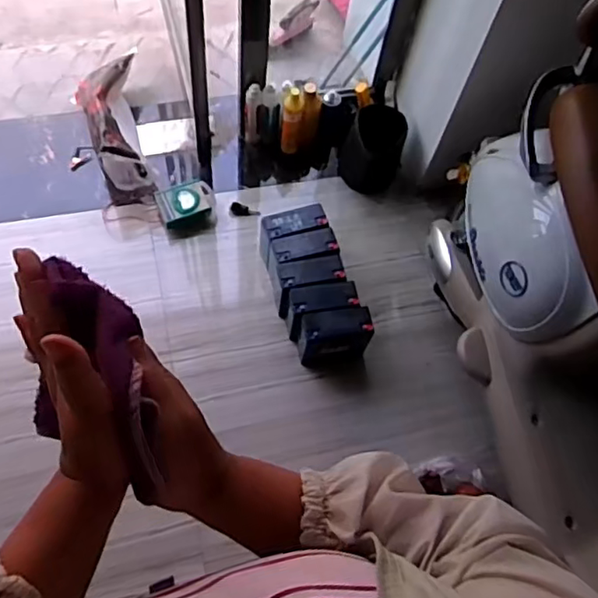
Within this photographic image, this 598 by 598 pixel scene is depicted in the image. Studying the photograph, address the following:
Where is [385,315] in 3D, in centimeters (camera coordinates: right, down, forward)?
(27.0, 5.2, 181.4)

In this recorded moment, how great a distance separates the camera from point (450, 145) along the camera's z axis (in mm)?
1617

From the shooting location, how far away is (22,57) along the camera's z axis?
2.063m

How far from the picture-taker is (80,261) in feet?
5.615

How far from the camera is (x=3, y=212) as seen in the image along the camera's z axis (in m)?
1.696

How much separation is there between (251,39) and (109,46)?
771 millimetres

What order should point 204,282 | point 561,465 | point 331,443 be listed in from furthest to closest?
point 204,282
point 331,443
point 561,465

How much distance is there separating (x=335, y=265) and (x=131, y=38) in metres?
1.264

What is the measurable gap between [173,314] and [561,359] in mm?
1002

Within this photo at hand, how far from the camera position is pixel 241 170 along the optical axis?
2.032 m

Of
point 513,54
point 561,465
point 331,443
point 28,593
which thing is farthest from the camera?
point 331,443

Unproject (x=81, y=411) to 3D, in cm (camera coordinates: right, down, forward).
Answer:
(-13.1, 6.8, 35.0)

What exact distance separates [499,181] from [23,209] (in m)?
1.317

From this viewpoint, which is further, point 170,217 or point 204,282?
point 204,282

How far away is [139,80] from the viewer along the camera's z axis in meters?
2.044

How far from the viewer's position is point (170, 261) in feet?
5.680

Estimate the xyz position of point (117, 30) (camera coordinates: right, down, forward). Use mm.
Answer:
(-668, -985, 2140)

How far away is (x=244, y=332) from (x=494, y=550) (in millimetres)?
1289

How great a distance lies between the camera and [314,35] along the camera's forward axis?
6.981 ft

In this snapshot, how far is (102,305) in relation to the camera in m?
0.383

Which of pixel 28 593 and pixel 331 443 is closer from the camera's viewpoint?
pixel 28 593

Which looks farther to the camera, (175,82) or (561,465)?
(175,82)

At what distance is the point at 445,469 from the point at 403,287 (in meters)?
0.551
